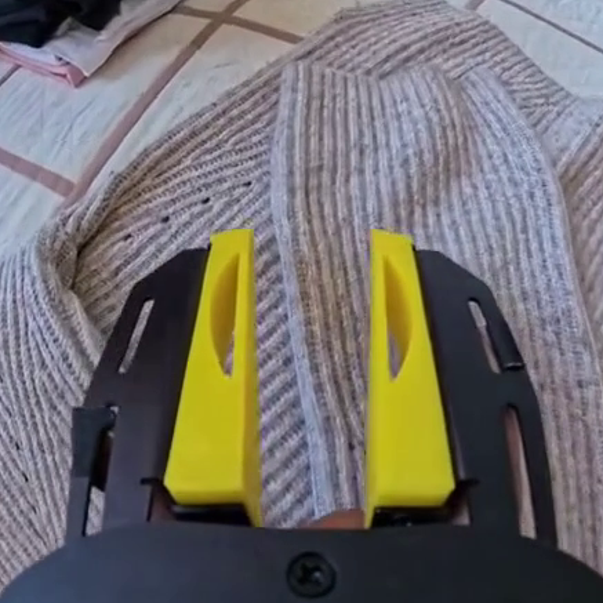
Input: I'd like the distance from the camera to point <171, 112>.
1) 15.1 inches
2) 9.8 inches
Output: 2
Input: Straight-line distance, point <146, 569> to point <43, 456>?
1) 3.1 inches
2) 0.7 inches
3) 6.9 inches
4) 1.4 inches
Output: 3
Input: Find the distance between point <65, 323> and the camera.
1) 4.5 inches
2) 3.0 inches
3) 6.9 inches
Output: 3
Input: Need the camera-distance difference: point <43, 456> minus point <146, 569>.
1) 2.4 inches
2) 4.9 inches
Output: 2
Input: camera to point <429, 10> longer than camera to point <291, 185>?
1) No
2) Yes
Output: 2
